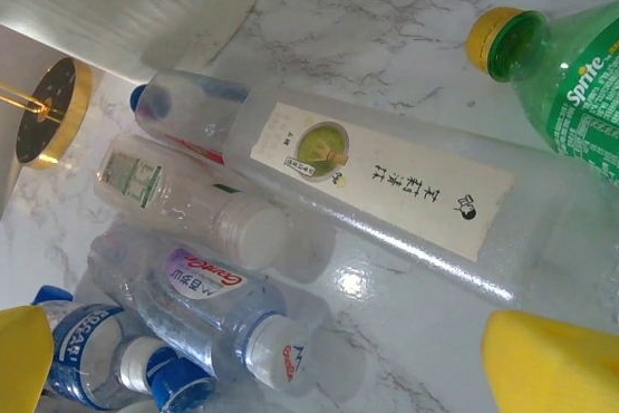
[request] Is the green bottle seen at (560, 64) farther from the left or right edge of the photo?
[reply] left
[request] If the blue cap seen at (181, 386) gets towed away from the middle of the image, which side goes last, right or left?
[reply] right
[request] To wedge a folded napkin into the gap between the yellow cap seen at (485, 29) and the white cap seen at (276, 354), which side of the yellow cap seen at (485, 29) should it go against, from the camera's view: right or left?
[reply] left
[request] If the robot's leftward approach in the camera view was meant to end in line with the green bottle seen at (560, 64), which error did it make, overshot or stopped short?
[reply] overshot
